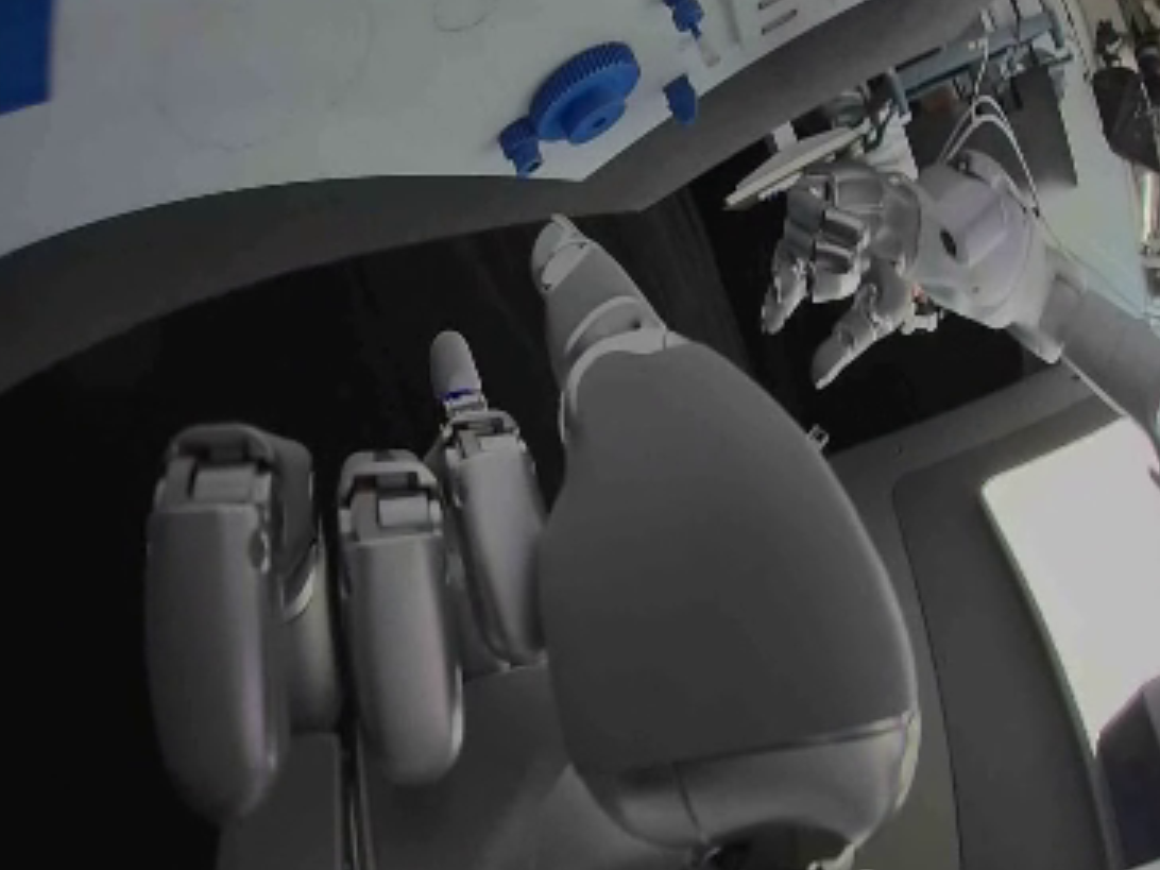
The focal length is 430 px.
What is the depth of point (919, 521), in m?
1.911
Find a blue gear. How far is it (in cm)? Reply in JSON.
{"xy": [587, 94], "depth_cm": 18.8}
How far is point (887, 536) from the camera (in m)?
1.949
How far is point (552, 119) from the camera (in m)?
0.196
